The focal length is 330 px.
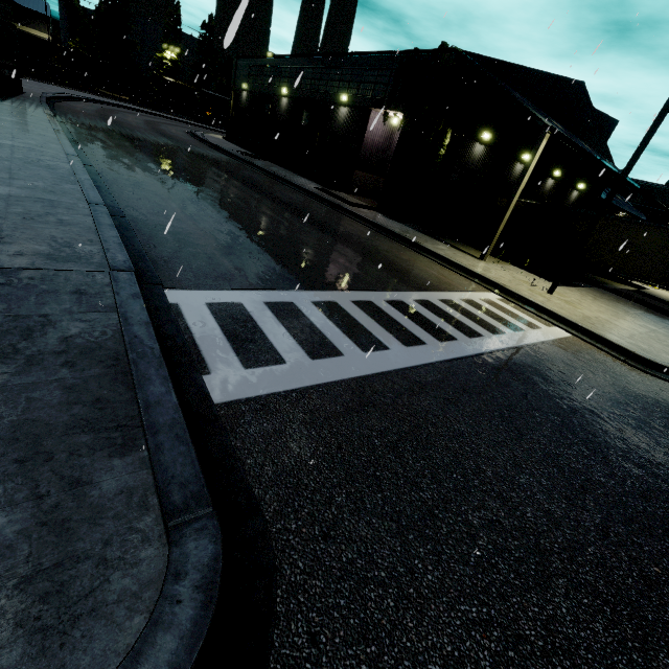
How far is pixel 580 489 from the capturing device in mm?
4191

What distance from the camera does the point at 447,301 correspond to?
9469 millimetres

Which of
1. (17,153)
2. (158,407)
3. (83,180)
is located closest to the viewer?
(158,407)

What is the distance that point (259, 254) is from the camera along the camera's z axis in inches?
334

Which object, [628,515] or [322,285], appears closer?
[628,515]

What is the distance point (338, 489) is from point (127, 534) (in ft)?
5.75

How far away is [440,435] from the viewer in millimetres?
4352

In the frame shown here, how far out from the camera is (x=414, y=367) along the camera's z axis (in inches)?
225

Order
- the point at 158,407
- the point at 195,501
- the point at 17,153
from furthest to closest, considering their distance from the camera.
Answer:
the point at 17,153
the point at 158,407
the point at 195,501

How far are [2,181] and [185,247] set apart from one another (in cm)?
400

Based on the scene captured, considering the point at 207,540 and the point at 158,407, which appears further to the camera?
the point at 158,407

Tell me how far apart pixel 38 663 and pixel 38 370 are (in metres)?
2.38

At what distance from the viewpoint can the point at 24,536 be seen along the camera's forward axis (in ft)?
6.69

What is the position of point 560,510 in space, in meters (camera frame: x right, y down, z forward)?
(2.57, 2.00, 3.80)

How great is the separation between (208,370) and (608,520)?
507 cm

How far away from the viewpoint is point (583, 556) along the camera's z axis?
335 centimetres

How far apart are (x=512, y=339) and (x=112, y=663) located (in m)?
8.72

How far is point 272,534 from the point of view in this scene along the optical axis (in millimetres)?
2709

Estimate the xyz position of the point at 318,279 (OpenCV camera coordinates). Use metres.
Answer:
(-0.39, -1.33, 8.08)

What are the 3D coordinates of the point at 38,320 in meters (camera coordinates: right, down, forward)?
(-3.31, -0.16, 3.73)

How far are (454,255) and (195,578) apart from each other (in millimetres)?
14732

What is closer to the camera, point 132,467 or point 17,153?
point 132,467

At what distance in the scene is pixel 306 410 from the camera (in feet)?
13.3
